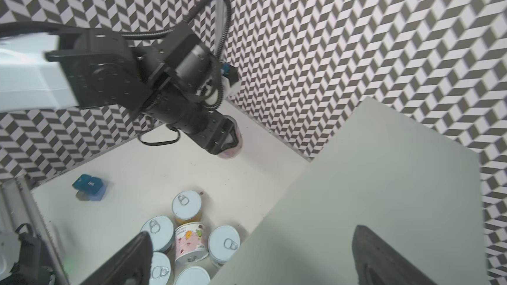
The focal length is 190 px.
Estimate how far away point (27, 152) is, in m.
0.54
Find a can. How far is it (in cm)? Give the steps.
Location: (191, 251)
Edge pixels: (175, 244), (206, 241)
Apparent span = √((206 - 175)² + (244 - 241)²) = 31 px
True span ≈ 7.0 cm
Depth = focal length × true span / apparent span = 190 × 7.0 / 31 = 42.9 cm
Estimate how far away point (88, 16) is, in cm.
48.3
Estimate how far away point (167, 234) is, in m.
0.46
